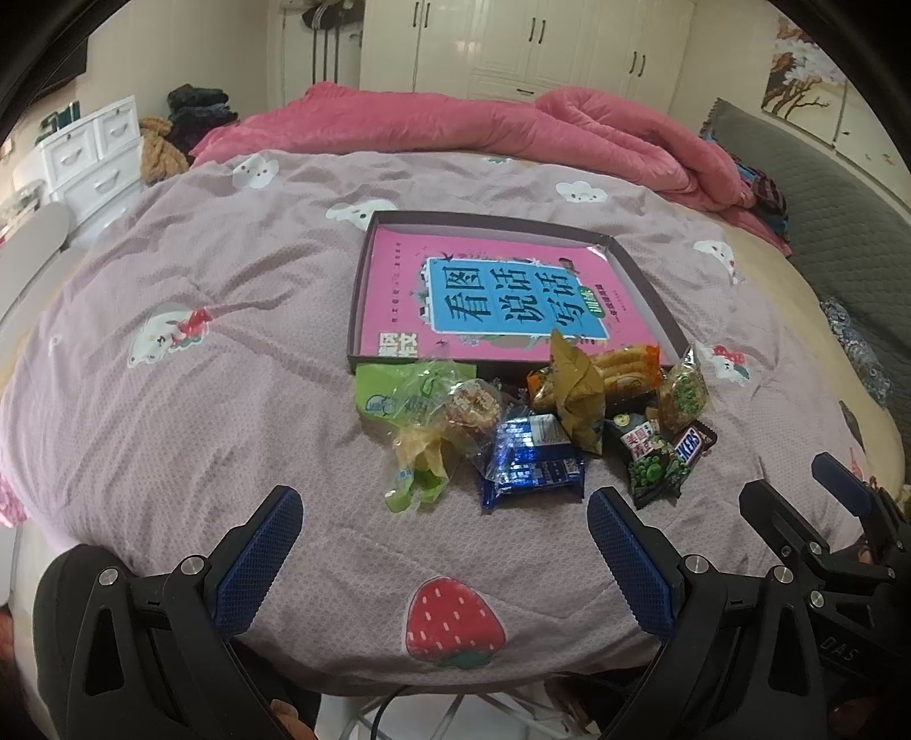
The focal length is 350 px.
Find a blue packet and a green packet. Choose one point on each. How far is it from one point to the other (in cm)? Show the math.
Blue packet: at (533, 458), depth: about 20.6 cm
Green packet: at (397, 394), depth: about 21.2 cm
Difference across the image: about 9.1 cm
Depth difference = 21.2 - 20.6 = 0.6 cm
Distance = sqrt(difference across the image^2 + depth difference^2) = sqrt(9.1^2 + 0.6^2) = 9.1 cm
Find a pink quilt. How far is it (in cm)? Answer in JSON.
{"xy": [577, 127], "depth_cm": 66.0}
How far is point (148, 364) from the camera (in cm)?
21.6
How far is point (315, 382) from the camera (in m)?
0.23
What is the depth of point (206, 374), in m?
0.22
